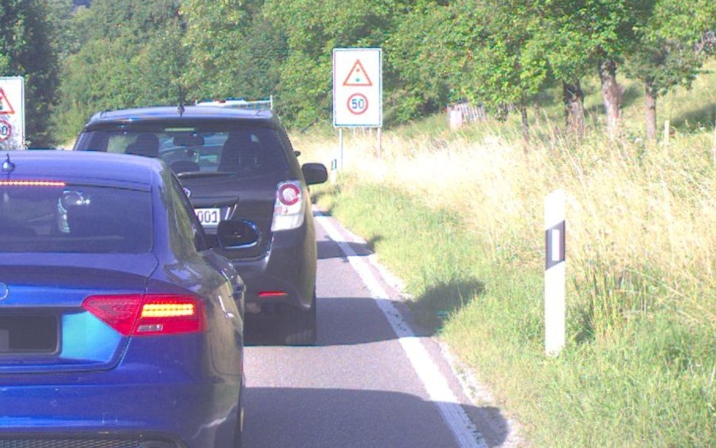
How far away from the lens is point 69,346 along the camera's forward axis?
953 cm

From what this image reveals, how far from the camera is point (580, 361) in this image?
51.9 feet

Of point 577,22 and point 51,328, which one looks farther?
point 577,22

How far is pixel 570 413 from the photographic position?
1359cm

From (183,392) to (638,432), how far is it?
3060 millimetres

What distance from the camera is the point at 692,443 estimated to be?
11.5 m

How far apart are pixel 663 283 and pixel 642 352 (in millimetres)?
2213

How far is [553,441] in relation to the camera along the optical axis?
1310 centimetres

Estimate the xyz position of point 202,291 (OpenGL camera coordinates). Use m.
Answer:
(-0.55, -0.24, -9.57)

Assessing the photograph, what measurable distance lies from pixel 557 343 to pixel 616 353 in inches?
67.4

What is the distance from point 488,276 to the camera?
23.2 metres

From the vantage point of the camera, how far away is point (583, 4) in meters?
44.2

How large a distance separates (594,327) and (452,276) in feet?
21.8

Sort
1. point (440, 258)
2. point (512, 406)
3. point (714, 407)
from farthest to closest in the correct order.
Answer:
1. point (440, 258)
2. point (512, 406)
3. point (714, 407)

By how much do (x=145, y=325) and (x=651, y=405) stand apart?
3748mm

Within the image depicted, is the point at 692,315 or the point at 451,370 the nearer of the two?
the point at 692,315

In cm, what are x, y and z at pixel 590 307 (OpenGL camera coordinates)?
(152, -54, -1793)

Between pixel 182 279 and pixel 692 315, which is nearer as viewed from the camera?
pixel 182 279

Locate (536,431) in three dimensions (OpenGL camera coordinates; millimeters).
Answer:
(887, -1020, -13600)

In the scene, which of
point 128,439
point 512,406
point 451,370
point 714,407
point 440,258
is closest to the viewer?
point 128,439

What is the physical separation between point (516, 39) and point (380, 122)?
21.6m

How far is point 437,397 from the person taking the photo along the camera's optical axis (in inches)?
594

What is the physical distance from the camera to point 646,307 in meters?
17.2
